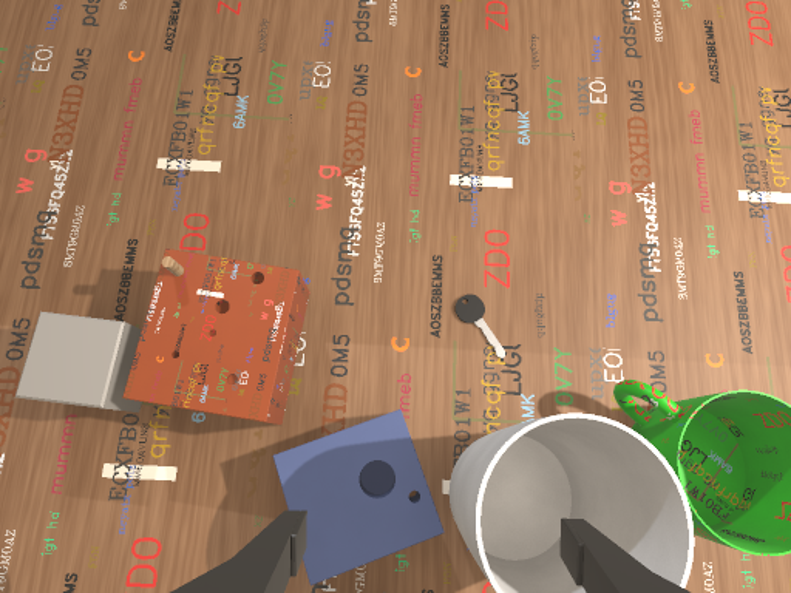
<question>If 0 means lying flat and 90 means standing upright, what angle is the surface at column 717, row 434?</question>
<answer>0°</answer>
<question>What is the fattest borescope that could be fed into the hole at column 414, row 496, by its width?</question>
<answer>7mm</answer>
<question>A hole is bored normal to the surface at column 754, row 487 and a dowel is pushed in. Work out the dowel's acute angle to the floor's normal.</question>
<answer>88°</answer>
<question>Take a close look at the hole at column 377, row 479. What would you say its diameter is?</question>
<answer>22mm</answer>
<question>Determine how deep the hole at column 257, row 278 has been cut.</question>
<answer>8mm</answer>
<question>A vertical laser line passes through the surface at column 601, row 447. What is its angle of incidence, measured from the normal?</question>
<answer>88°</answer>
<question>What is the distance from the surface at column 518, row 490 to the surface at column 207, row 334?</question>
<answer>225mm</answer>
